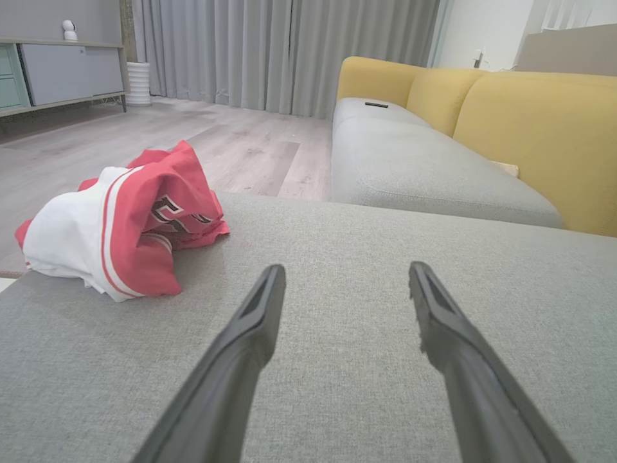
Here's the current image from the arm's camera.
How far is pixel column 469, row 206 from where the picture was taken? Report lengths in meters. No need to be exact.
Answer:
0.72 meters
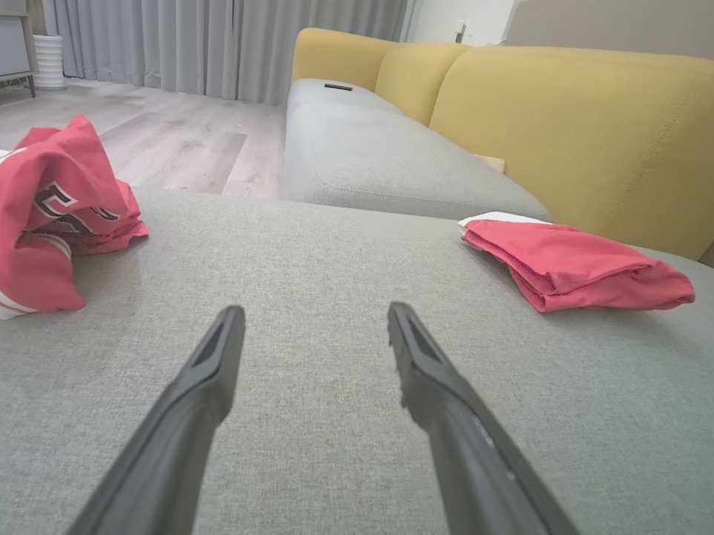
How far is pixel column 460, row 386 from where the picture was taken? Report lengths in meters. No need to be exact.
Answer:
0.08 meters
